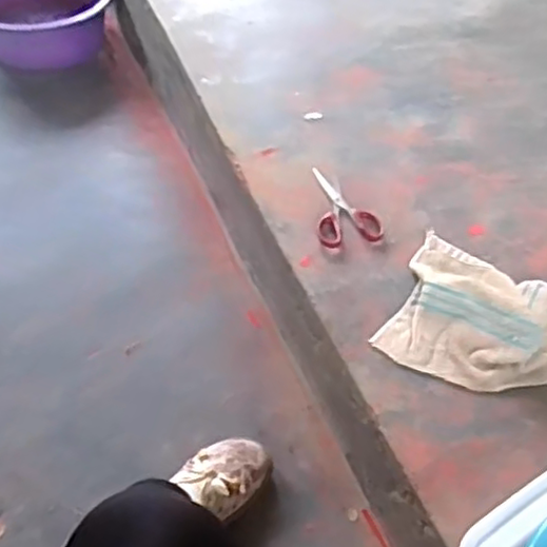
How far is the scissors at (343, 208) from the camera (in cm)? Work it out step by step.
Edges: (320, 170), (320, 244)
True size across the line of sight ≈ 9.8 cm
Size in pixels = 244 - 170 = 74 px
Focal length ≈ 710 px
Depth = focal length * true size / size in pixels = 710 * 9.8 / 74 = 94.0 cm
